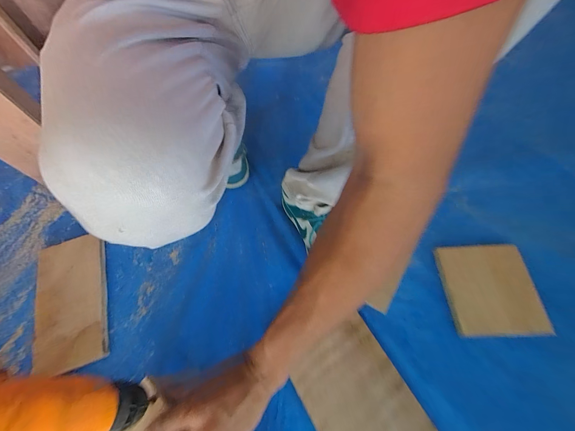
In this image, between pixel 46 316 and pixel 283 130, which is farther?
pixel 283 130

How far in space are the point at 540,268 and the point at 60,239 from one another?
1.114 meters

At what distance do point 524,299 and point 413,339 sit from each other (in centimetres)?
21.1

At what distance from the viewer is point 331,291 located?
209mm

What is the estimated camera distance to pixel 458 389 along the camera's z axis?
0.429m

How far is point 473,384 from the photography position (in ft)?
1.424

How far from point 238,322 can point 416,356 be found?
1.079ft

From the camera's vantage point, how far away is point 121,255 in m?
0.551

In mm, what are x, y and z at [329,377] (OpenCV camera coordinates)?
(71, 274, 426)

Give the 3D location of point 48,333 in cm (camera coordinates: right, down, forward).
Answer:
(-44.2, 21.8, 46.7)

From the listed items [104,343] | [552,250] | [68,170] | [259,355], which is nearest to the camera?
[68,170]

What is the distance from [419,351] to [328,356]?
168 mm

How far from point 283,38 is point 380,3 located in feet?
0.841

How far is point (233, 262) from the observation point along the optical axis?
1.743 feet

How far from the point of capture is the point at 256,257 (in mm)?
533

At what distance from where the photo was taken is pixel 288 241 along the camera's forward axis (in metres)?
0.539

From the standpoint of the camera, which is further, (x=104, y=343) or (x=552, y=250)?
(x=552, y=250)

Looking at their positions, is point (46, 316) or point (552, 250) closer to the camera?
point (46, 316)

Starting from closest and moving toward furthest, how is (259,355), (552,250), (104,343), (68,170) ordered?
(68,170) → (259,355) → (104,343) → (552,250)

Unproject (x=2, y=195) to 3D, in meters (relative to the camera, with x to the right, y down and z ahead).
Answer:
(-0.707, -0.049, 0.624)

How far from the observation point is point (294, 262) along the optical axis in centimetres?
51.7

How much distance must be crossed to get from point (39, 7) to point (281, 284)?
1.143 m

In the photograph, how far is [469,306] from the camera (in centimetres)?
46.8
